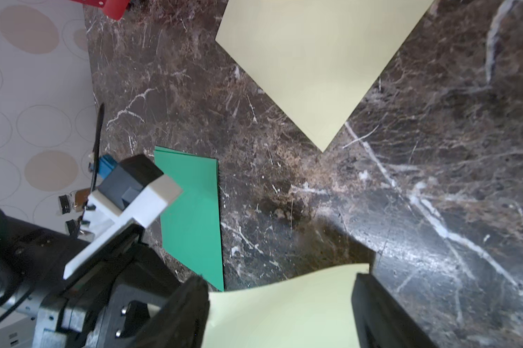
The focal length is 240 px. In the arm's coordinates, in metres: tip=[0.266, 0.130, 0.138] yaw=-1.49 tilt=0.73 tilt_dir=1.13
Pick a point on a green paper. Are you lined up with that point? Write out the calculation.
Green paper: pixel (189, 220)
Where the gripper would land, going straight down: (377, 202)
Offset right in the image ≈ -0.298 m
Offset up in the image ≈ -0.091 m
Image right, in the arm's axes = (cos(yaw), sin(yaw)) = (cos(-1.49), sin(-1.49)) = (0.081, -0.997)
Image up, in the arm's axes = (-sin(yaw), cos(yaw)) = (0.997, 0.081)
Move = offset right × image right + offset up × image up = -0.298 × (0.081, -0.997) + (-0.091) × (0.997, 0.081) = (-0.115, 0.290) m
New position = tip + move = (0.266, 0.130) + (-0.115, 0.290) = (0.151, 0.420) m
Distance to move = √((-0.115)² + 0.290²) = 0.312 m
Lined up (within 0.02 m)? 0.312 ≥ 0.02, so no
